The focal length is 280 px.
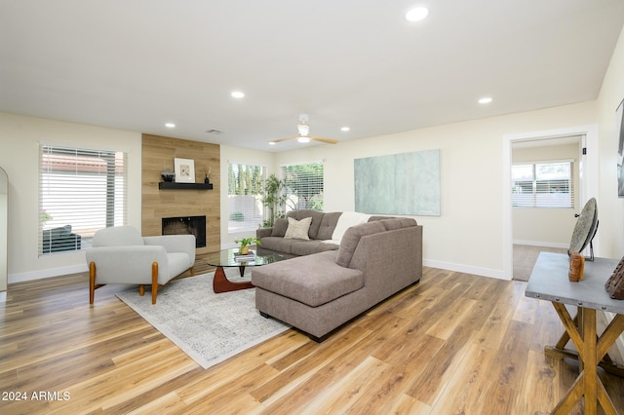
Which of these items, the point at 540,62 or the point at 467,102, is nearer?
the point at 540,62

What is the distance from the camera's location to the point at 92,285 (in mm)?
3203

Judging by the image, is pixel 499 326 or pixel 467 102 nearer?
pixel 499 326

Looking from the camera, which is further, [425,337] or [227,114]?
[227,114]

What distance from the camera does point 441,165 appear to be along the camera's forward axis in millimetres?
4766

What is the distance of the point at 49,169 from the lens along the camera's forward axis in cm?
434

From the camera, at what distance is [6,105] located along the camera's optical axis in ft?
12.1

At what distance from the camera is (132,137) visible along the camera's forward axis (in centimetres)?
512

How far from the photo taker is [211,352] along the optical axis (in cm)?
219

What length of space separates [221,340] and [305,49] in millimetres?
2558

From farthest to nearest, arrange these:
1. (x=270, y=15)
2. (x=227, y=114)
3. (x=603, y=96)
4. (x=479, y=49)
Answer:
(x=227, y=114) > (x=603, y=96) > (x=479, y=49) > (x=270, y=15)

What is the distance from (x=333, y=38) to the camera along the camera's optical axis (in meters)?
2.16

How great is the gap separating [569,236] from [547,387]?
6726 mm

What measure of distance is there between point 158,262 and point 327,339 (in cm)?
215

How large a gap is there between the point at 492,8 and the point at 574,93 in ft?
7.82

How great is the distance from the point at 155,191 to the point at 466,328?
5485 millimetres

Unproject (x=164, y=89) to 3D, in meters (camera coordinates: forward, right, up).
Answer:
(3.16, -1.68, 1.35)

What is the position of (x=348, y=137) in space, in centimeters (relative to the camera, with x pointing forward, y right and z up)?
(574, 75, 144)

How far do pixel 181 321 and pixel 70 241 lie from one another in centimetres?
329

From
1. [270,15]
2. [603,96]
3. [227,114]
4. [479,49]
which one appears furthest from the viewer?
[227,114]

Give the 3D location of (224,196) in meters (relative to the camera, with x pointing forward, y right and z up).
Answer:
(6.56, -2.06, 0.26)

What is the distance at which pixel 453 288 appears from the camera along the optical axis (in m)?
3.74

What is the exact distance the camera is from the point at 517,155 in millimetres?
7379
